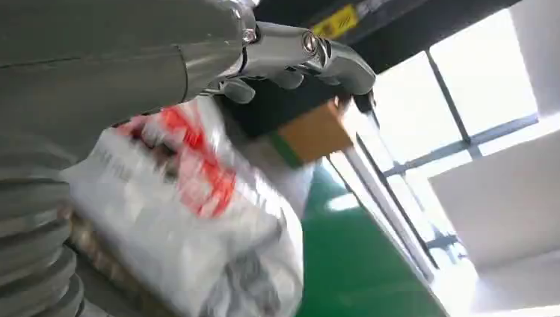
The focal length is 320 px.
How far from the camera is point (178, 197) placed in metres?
0.218

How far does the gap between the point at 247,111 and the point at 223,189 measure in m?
0.202

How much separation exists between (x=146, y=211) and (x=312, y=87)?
0.239m

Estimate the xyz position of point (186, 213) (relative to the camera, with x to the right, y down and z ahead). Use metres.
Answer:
(-0.064, 0.038, 0.222)

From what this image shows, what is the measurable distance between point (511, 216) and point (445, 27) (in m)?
3.551

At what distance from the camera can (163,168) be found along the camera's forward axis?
0.214 meters

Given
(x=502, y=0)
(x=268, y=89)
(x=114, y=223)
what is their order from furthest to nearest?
(x=268, y=89) → (x=502, y=0) → (x=114, y=223)

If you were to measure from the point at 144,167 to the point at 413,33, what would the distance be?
284 mm

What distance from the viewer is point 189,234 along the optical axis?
224 millimetres

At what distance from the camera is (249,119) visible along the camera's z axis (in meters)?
0.425

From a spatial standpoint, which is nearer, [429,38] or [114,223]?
[114,223]

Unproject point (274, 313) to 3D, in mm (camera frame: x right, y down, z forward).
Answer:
(-4, 132, 271)

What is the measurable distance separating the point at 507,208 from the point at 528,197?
0.214 m

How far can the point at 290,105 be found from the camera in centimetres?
39.4

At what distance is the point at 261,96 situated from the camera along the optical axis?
1.329 ft

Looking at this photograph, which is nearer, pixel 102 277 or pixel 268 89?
pixel 102 277

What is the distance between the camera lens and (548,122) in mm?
2632

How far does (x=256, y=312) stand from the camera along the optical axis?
26.4 cm

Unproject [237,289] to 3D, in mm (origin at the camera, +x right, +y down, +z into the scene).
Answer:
(-36, 111, 272)

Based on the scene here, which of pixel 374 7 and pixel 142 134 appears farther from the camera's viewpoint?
pixel 374 7

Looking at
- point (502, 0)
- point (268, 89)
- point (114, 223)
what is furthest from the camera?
point (268, 89)

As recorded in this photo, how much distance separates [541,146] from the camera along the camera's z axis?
271.6cm

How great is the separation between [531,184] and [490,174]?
0.383 meters
